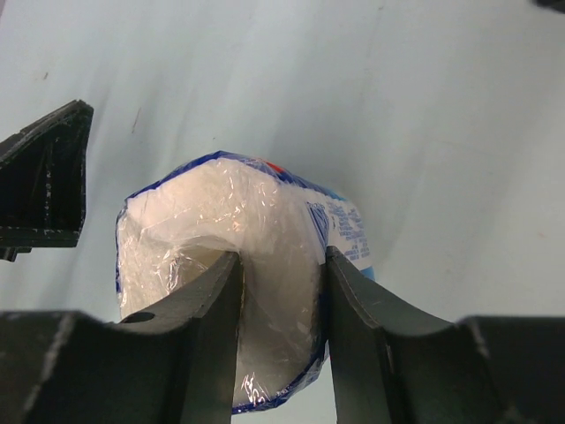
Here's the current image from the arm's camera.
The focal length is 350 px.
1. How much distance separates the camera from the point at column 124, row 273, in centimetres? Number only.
15.2
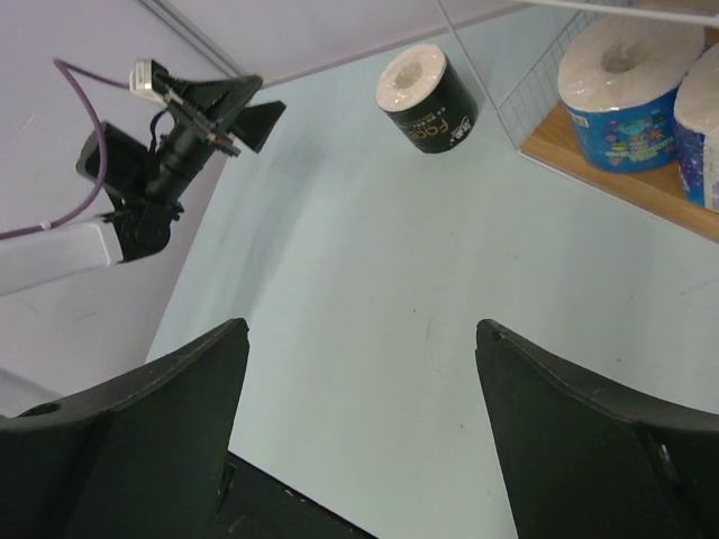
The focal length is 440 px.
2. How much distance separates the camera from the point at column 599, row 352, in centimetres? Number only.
39.7
